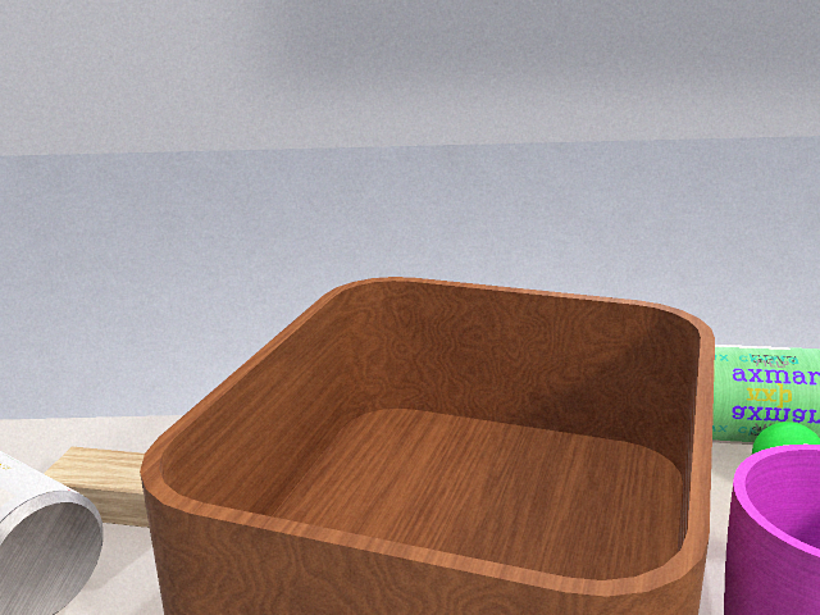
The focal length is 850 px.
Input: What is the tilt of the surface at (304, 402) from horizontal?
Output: 90 deg
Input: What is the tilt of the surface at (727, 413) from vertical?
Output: 5 deg
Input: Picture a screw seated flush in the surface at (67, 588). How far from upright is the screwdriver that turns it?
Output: 90 deg
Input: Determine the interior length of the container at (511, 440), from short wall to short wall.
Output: 0.25 meters
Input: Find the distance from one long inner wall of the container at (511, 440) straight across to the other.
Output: 0.21 meters
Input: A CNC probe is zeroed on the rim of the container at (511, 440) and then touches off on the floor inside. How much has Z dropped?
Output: 0.09 meters
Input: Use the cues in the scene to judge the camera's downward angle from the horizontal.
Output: 23 deg
